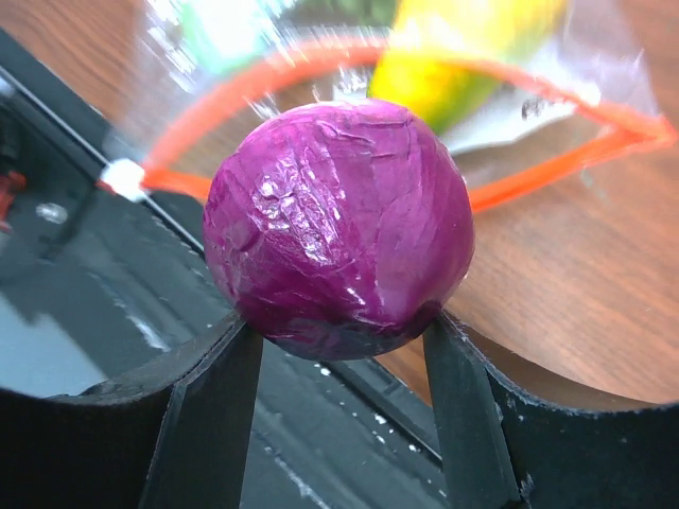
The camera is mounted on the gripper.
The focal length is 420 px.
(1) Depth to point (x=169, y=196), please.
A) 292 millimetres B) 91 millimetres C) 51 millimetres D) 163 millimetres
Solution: A
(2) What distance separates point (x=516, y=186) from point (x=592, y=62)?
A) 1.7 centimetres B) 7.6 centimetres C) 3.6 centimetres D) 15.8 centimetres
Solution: B
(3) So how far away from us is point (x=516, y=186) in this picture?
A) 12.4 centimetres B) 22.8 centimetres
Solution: B
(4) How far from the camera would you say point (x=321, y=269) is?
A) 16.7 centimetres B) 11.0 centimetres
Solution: B
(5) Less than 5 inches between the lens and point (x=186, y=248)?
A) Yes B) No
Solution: B
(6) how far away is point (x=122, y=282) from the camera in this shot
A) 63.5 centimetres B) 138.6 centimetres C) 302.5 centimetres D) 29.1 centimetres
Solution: D
